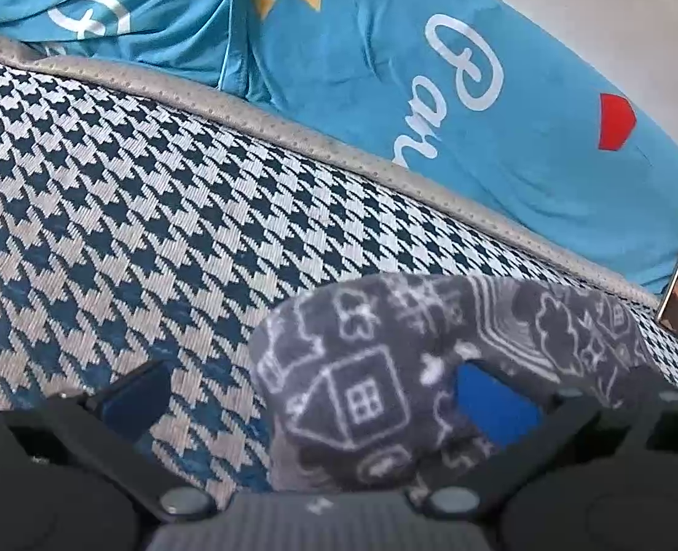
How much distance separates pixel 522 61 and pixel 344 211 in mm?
203

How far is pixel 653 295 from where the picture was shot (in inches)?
18.01

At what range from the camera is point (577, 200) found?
39.6cm

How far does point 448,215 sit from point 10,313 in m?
0.313

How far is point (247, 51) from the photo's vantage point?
11.76 inches

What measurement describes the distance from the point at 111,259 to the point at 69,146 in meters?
0.087

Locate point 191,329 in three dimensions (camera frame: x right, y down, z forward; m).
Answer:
(-0.068, 0.025, 0.202)

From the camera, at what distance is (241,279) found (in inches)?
9.10

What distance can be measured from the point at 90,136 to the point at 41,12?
0.467ft

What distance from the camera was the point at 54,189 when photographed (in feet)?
0.676

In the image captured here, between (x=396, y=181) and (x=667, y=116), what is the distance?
0.384 m

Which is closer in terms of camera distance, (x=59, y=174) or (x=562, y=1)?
(x=59, y=174)

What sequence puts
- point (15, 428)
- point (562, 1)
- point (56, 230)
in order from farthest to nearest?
point (562, 1) > point (56, 230) > point (15, 428)

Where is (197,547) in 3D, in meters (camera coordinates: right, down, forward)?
(-0.018, 0.036, 0.050)

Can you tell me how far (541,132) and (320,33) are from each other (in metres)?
0.207

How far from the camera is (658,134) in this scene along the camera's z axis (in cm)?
38.7

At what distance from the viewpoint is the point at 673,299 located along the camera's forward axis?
442 mm

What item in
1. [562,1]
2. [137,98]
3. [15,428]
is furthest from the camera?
[562,1]

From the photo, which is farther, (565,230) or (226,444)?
(565,230)

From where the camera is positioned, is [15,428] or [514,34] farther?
[514,34]

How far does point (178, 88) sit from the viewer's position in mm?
294

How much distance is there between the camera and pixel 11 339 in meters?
0.155

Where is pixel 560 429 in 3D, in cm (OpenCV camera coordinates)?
(4.3, 3.0, 7.7)
